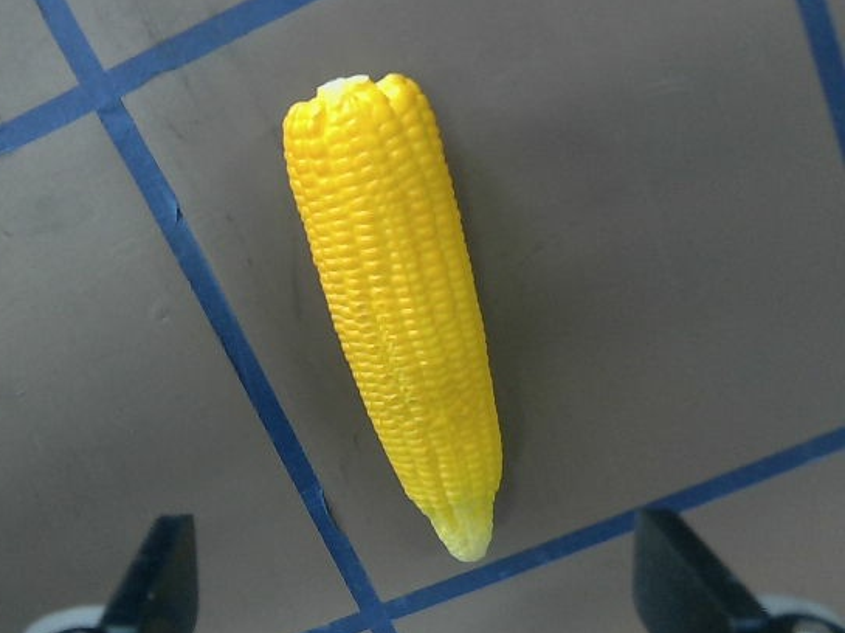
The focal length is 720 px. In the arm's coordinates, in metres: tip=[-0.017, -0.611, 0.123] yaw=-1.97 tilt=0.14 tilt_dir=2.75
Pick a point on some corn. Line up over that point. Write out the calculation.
Corn: at (371, 183)
Spot straight below the gripper: (389, 384)
Gap right in the image ≈ -0.006 m
Gap up in the image ≈ 0.067 m
Image right, in the arm's axes = (cos(yaw), sin(yaw)) = (cos(-1.97), sin(-1.97)) = (-0.389, -0.921)
Image up, in the arm's axes = (-sin(yaw), cos(yaw)) = (0.921, -0.389)
Move = gap right × image right + gap up × image up = -0.006 × (-0.389, -0.921) + 0.067 × (0.921, -0.389) = (0.064, -0.021) m
Target = tip + move = (-0.017, -0.611) + (0.064, -0.021) = (0.047, -0.632) m
Distance to move = √(0.064² + (-0.021)²) = 0.067 m
Lined up already (within 0.02 m)? 0.067 ≥ 0.02, so no
